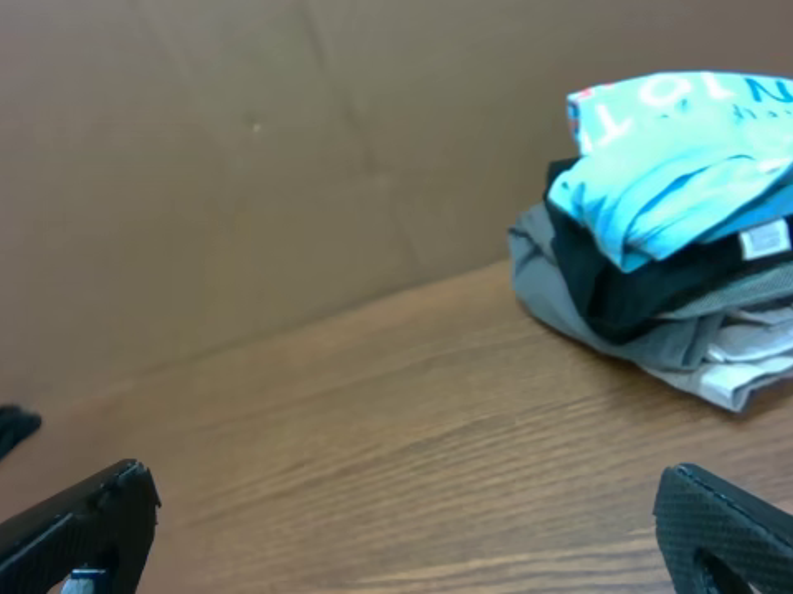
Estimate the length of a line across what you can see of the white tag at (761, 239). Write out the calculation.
Real size: about 2.7 cm
Opposite edges: (742, 245), (789, 233)
Apparent size = sqrt((789 - 742)^2 + (245 - 233)^2) = 49 px
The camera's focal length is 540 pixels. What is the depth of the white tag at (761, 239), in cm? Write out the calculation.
Distance = focal length * real size / apparent size = 540 * 2.7 / 49 = 29.8 cm
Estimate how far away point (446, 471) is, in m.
0.394
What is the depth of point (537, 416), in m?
0.406
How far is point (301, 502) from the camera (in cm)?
42.5
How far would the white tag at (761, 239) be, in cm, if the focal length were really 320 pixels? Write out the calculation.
Distance = focal length * real size / apparent size = 320 * 2.7 / 49 = 17.6 cm
